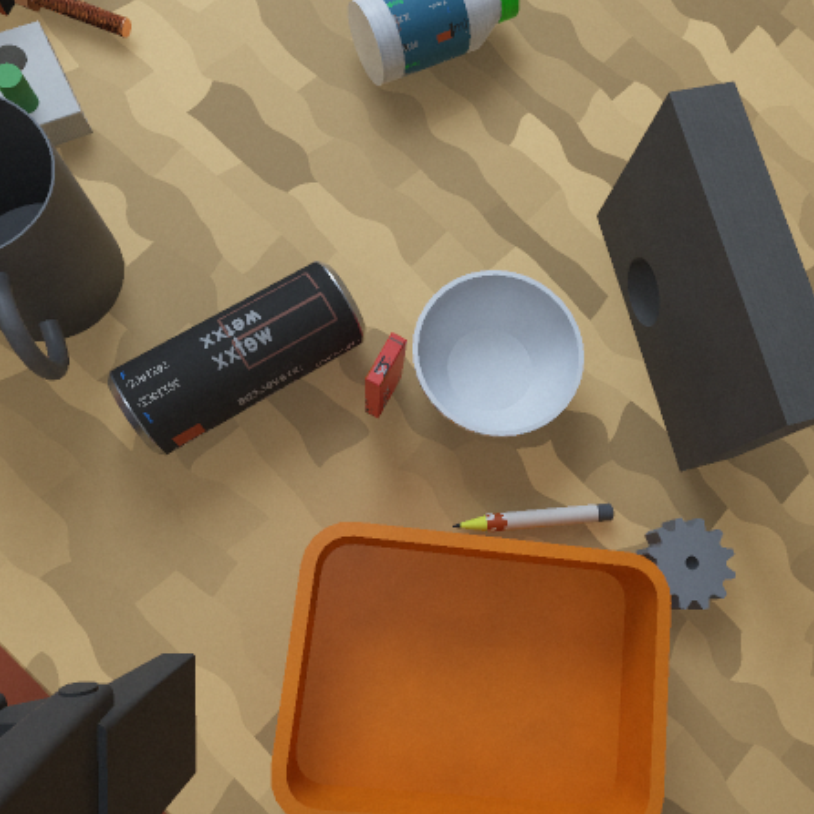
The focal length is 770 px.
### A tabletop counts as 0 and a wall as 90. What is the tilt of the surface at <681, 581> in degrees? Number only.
0

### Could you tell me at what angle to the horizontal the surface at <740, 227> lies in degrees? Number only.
0

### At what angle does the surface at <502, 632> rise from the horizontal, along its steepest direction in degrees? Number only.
0

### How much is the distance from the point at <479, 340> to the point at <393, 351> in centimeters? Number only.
9.1

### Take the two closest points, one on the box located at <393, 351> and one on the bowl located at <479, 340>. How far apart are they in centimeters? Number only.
0.5

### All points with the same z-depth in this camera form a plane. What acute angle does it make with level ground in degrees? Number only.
15

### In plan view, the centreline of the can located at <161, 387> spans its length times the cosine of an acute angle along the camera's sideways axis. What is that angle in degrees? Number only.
33

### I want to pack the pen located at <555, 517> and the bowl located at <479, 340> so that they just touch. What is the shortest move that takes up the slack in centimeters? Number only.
4.6

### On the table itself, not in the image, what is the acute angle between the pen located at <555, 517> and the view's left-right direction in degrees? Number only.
5

